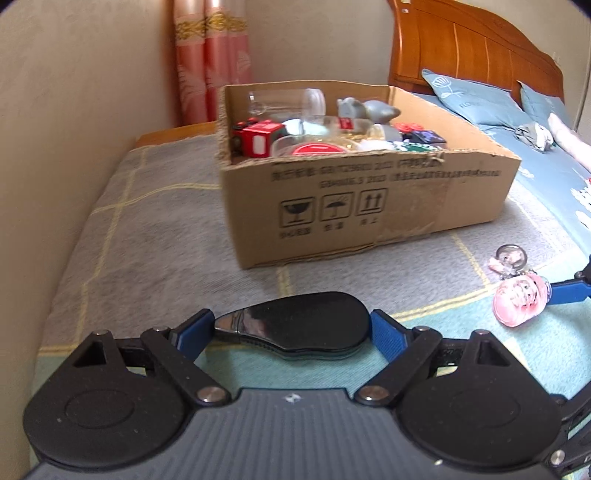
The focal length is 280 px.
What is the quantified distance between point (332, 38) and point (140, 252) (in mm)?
1367

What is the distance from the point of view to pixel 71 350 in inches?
5.12

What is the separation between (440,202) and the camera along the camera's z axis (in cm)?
18.3

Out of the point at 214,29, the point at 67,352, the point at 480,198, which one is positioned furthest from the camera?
the point at 214,29

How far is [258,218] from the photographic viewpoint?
6.02 inches

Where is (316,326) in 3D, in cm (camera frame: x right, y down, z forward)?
(1.2, 4.0, 13.5)

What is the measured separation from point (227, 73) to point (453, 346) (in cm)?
71.6

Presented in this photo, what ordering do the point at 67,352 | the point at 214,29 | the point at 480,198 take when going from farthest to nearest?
the point at 214,29, the point at 480,198, the point at 67,352

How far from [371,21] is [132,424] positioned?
156.0 centimetres

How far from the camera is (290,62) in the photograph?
1.111 metres

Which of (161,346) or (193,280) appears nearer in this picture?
(161,346)

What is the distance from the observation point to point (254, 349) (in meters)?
0.143

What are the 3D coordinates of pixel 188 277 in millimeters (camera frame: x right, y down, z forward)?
(-69, 20, 176)

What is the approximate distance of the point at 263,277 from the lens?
7.05 inches

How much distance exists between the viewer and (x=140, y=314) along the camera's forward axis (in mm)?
155

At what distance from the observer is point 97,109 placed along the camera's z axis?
242 mm

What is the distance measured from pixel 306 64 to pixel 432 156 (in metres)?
1.288

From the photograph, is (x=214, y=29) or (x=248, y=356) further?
(x=214, y=29)

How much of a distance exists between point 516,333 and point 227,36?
781mm

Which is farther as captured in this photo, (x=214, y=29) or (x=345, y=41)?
(x=345, y=41)

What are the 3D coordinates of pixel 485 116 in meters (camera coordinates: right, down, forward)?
(0.829, -0.562, 0.868)

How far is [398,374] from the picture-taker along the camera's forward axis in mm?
65

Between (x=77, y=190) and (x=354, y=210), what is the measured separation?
0.867ft
